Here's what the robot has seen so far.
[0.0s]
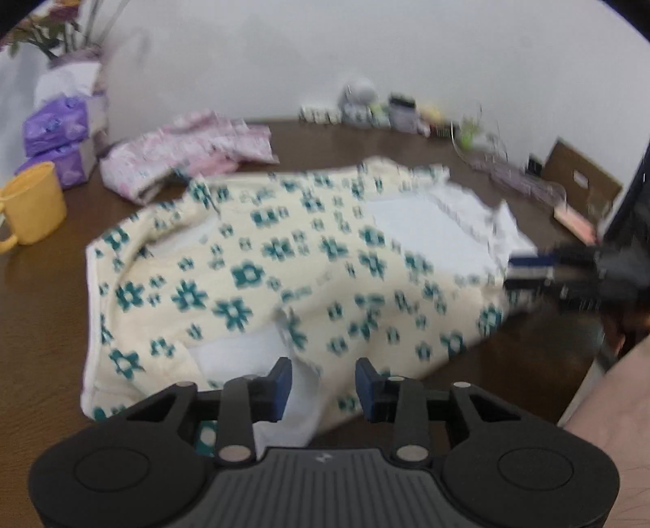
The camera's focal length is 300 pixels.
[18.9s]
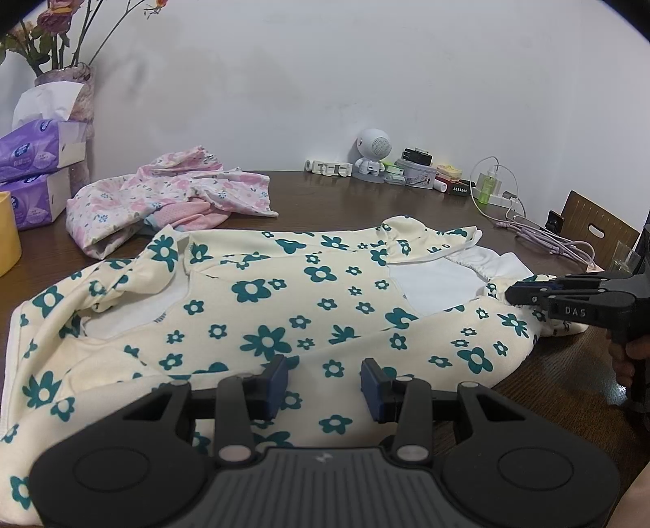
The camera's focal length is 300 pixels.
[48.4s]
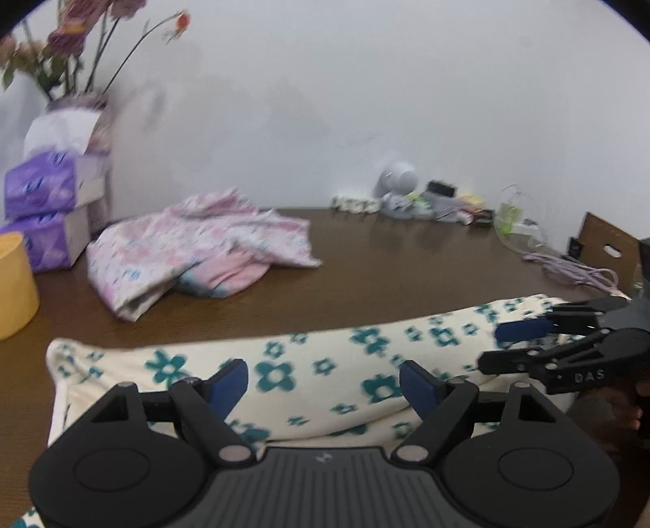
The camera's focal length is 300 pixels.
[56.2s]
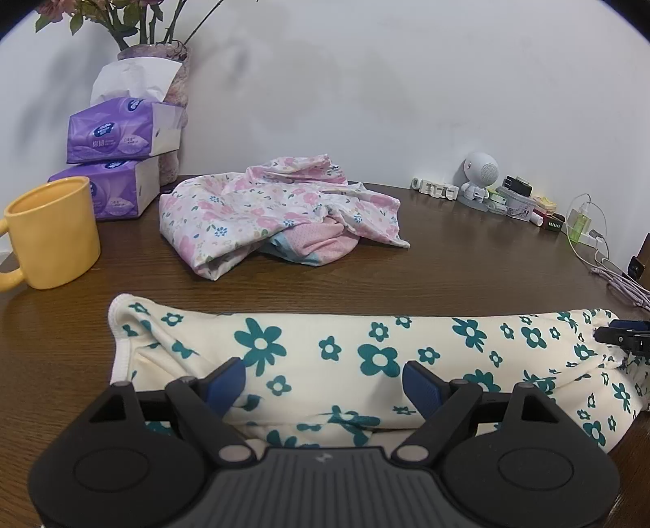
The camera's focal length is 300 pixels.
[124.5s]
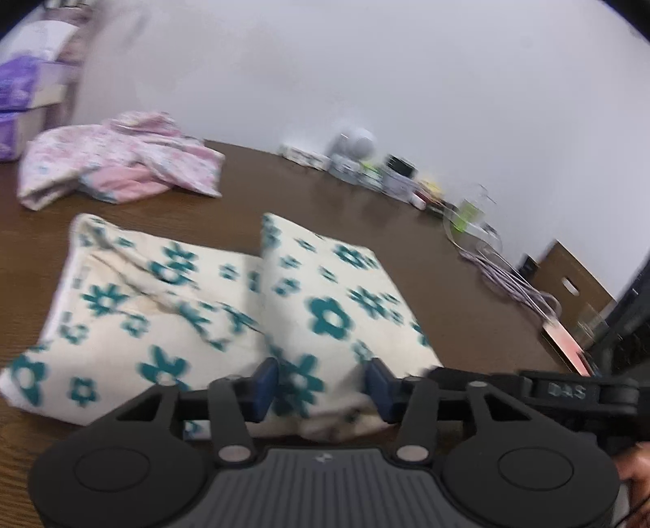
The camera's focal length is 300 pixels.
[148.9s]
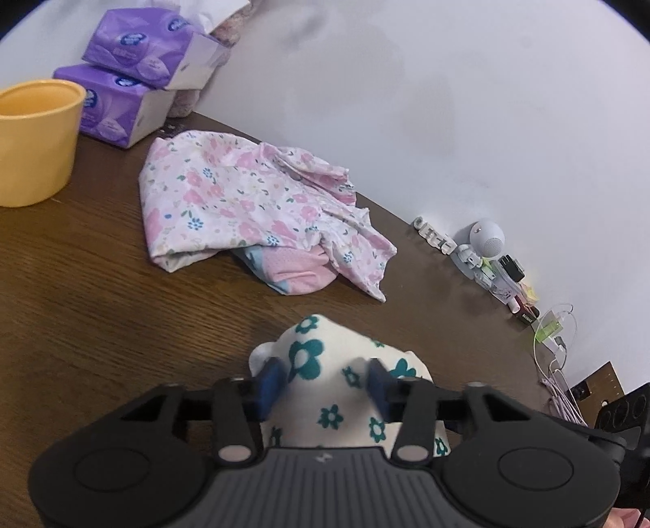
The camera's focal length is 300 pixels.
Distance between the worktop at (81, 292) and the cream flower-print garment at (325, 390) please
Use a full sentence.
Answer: The vector from the worktop at (81, 292) to the cream flower-print garment at (325, 390) has a length of 6.3 inches.
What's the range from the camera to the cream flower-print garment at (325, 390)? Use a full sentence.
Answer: The scene depth at the cream flower-print garment at (325, 390) is 5.6 inches.
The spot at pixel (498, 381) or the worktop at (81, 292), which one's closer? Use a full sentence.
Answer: Between the worktop at (81, 292) and the spot at pixel (498, 381), the one that comes first in depth is the worktop at (81, 292).
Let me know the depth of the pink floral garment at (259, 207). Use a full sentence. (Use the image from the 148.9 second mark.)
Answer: Relative to the camera, the pink floral garment at (259, 207) sits at a depth of 9.9 inches.
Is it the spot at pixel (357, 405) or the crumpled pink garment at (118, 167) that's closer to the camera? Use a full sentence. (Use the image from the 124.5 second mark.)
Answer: Comparing the spot at pixel (357, 405) with the crumpled pink garment at (118, 167), the nearer to the camera is the spot at pixel (357, 405).
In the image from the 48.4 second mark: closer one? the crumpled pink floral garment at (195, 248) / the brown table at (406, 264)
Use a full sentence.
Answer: Of the two, the crumpled pink floral garment at (195, 248) and the brown table at (406, 264), the one nearest the camera is the crumpled pink floral garment.
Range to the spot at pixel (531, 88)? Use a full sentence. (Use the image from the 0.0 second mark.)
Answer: Along the camera's viewing axis, the spot at pixel (531, 88) is 36.9 inches out.
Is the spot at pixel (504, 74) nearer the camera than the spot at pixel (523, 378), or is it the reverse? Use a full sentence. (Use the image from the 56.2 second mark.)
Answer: For the spot at pixel (504, 74) versus the spot at pixel (523, 378), closer to the camera is the spot at pixel (523, 378).
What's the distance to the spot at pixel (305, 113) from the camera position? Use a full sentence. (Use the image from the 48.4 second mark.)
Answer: The camera sees the spot at pixel (305, 113) at a depth of 21.7 inches.
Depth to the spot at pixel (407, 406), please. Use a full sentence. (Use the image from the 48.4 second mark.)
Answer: The scene depth at the spot at pixel (407, 406) is 7.1 inches.
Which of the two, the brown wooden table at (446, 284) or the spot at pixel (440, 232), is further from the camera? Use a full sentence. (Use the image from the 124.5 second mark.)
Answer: Between the brown wooden table at (446, 284) and the spot at pixel (440, 232), the greater distance from the camera belongs to the spot at pixel (440, 232).
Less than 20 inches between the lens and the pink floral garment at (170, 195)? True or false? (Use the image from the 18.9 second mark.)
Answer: true
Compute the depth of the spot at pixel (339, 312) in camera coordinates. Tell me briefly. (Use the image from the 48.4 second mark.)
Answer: The spot at pixel (339, 312) sits 11.5 inches from the camera.
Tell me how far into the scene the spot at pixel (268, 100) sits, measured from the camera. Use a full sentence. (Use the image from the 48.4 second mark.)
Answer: The picture puts the spot at pixel (268, 100) at a depth of 20.0 inches.
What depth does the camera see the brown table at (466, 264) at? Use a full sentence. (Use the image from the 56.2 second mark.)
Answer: The camera is separated from the brown table at (466, 264) by 13.6 inches.
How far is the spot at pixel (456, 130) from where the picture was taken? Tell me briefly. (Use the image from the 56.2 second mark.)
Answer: The spot at pixel (456, 130) sits 22.5 inches from the camera.
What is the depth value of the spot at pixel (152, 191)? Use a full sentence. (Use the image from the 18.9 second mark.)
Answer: The range from the camera to the spot at pixel (152, 191) is 12.1 inches.
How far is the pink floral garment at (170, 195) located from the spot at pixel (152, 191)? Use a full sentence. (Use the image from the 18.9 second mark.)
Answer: The distance separating the pink floral garment at (170, 195) and the spot at pixel (152, 191) is roughly 1.4 inches.
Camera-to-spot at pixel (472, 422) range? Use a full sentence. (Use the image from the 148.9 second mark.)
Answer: The range from the camera to the spot at pixel (472, 422) is 2.8 inches.
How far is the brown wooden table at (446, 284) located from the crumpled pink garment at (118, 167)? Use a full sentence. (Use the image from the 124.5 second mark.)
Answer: Taking depth into account, the brown wooden table at (446, 284) and the crumpled pink garment at (118, 167) are 18.2 inches apart.
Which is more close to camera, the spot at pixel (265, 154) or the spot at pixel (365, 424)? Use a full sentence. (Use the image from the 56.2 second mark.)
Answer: In the depth comparison of the spot at pixel (265, 154) and the spot at pixel (365, 424), the closer one is the spot at pixel (365, 424).
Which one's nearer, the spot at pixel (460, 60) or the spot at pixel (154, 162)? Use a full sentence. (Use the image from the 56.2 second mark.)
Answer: Of the two, the spot at pixel (460, 60) and the spot at pixel (154, 162), the one nearest the camera is the spot at pixel (154, 162).
